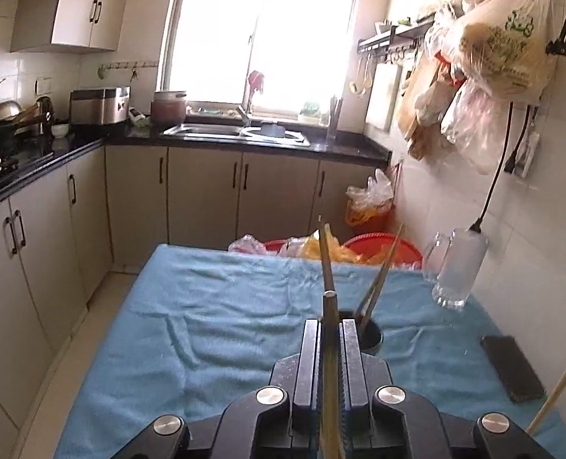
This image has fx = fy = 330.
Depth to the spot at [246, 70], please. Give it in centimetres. 196.7 centimetres
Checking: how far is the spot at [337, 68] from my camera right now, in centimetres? 192.6 centimetres
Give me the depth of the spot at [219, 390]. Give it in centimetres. 39.1 centimetres
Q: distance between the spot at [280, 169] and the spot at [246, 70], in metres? 0.860 metres
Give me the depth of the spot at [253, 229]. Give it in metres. 1.713 metres
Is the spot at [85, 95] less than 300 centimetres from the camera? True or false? true
